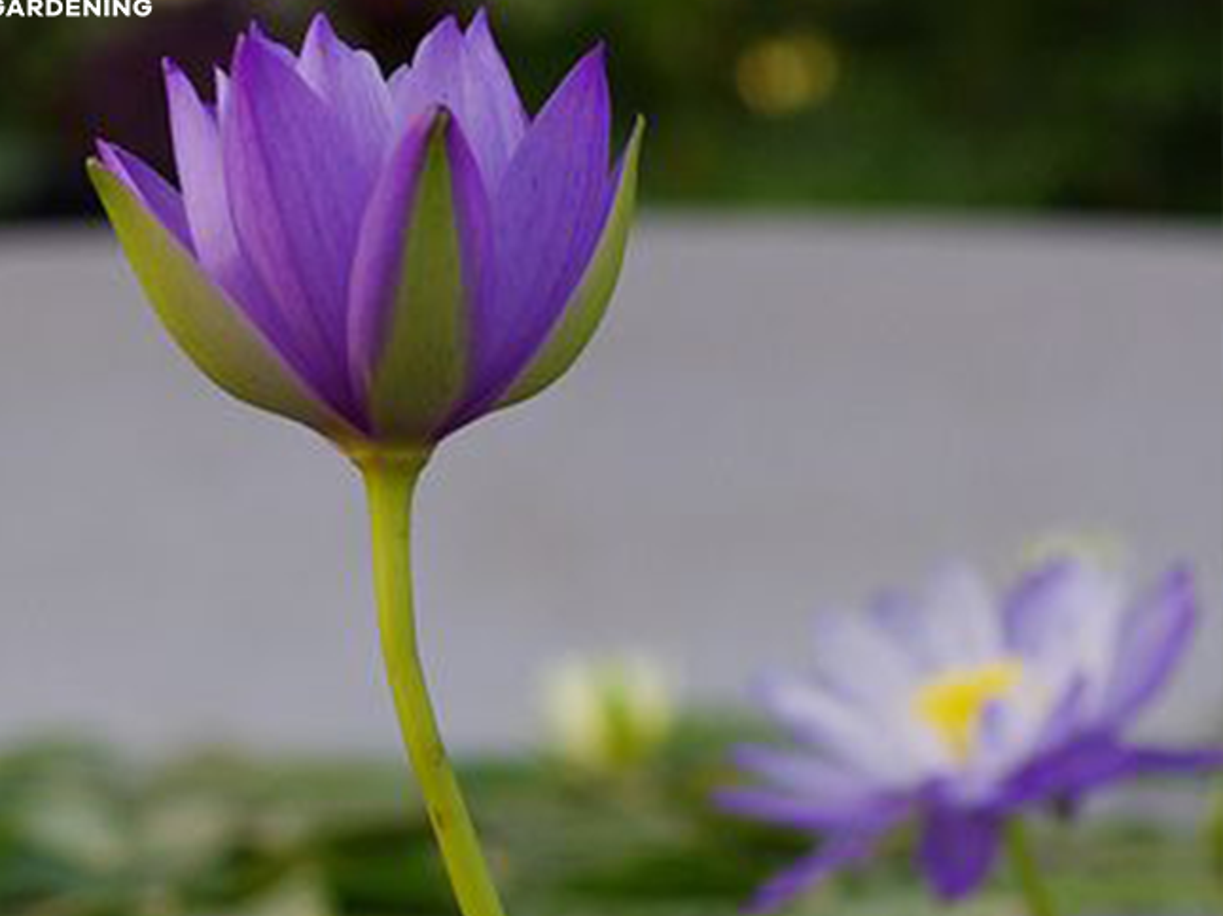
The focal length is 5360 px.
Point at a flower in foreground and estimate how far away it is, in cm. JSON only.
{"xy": [377, 229], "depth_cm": 104.1}
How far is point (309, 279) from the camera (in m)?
1.048
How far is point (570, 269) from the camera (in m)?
1.058
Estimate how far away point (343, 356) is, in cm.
105.0
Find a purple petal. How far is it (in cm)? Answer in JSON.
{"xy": [296, 201], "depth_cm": 105.0}
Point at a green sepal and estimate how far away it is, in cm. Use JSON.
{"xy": [425, 311], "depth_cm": 104.5}
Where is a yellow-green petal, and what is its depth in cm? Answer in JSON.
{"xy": [587, 290], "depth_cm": 105.6}
